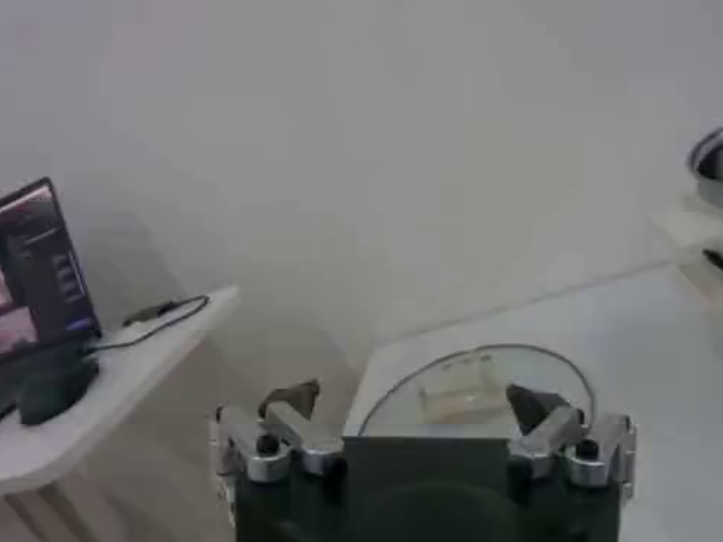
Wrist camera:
Input: Estimate the camera's range to the surface at (504, 202).
[A] 40 inches [B] 28 inches
Output: [B] 28 inches
Input: how far away is the cover at (548, 376) from the camera in this shot
[A] 23 inches [B] 14 inches
Output: [A] 23 inches
Input: what is distance of the surface at (77, 357) to the camera
[A] 13 inches [B] 27 inches
Output: [B] 27 inches
Input: In this picture, how far from the camera is the surface at (701, 121)?
[A] 43 inches [B] 24 inches
Output: [B] 24 inches
